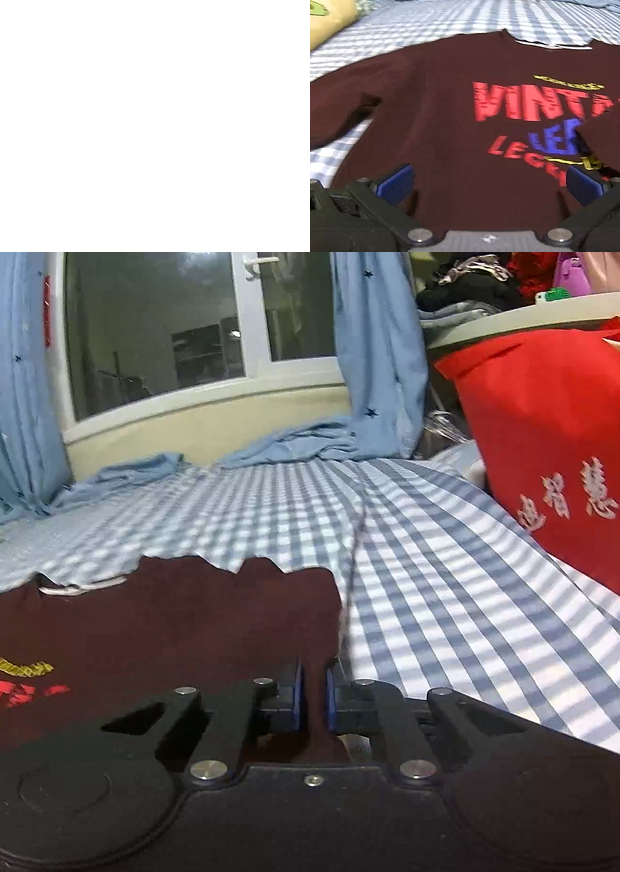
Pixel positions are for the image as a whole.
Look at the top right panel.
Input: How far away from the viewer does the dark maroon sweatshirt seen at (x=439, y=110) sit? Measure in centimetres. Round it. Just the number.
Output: 27
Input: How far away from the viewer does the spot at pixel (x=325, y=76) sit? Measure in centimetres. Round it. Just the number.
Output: 38
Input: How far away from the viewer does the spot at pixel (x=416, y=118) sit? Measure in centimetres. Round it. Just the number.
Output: 26
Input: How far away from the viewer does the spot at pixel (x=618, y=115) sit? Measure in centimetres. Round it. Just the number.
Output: 24
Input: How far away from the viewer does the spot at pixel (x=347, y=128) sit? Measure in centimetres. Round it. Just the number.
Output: 27
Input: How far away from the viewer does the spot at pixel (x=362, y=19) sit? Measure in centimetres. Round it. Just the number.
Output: 81
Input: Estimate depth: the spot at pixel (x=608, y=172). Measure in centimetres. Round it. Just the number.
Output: 19
